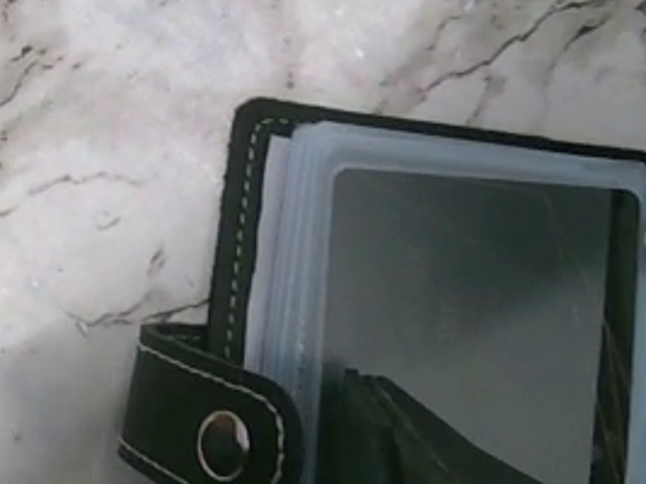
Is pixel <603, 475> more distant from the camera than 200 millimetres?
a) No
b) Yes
a
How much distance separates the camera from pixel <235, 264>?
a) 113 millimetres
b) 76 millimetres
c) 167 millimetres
c
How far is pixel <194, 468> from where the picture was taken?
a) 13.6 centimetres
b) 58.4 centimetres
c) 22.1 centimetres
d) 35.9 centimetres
a
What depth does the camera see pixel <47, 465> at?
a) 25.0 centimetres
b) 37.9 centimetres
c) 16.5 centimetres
c
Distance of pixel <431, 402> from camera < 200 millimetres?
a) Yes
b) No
a
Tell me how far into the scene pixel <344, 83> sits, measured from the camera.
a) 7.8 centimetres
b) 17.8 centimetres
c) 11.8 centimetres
b
